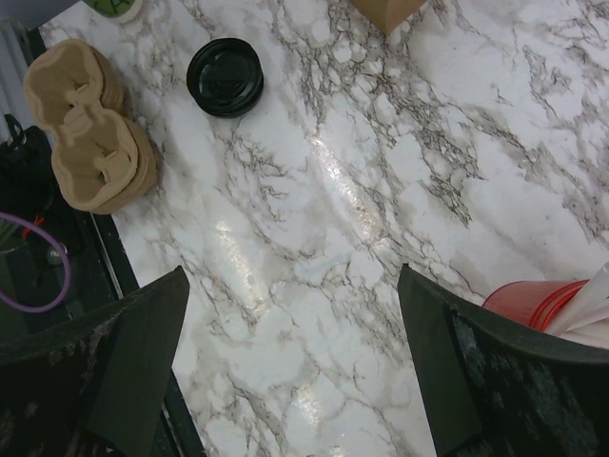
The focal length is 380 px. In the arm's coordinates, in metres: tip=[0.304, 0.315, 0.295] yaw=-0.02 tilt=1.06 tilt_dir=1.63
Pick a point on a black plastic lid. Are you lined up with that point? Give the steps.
Black plastic lid: at (225, 78)
Spot straight below the gripper: (340, 293)
Error right in the image: about -0.129 m
Error up in the image: about 0.259 m
Image right, in the arm's axes = (cos(yaw), sin(yaw)) = (cos(-0.02), sin(-0.02)) = (1.000, -0.020)
Image up, in the arm's axes = (-sin(yaw), cos(yaw)) = (0.020, 1.000)
Move = error right * image right + error up * image up = -0.129 * (1.000, -0.020) + 0.259 * (0.020, 1.000) = (-0.124, 0.262) m
Target = tip + move = (0.304, 0.315) + (-0.124, 0.262) = (0.180, 0.577) m
Distance to move = sqrt((-0.124)^2 + 0.262^2) = 0.290 m
Lined up (within 0.02 m)? 0.290 >= 0.02, so no
